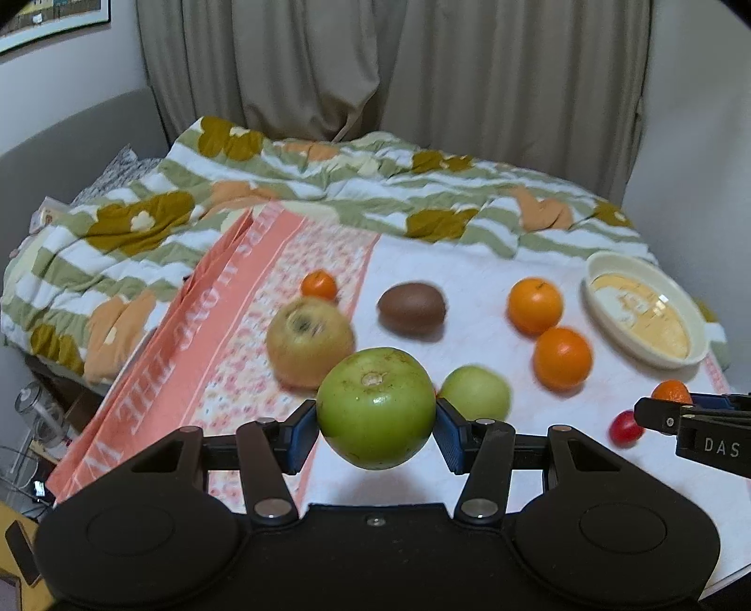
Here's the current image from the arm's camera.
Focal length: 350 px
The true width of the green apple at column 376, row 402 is 4.7 centimetres.
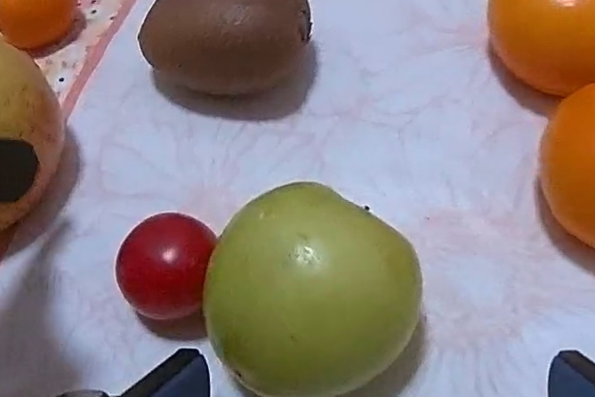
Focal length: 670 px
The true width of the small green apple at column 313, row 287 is 5.1 centimetres.
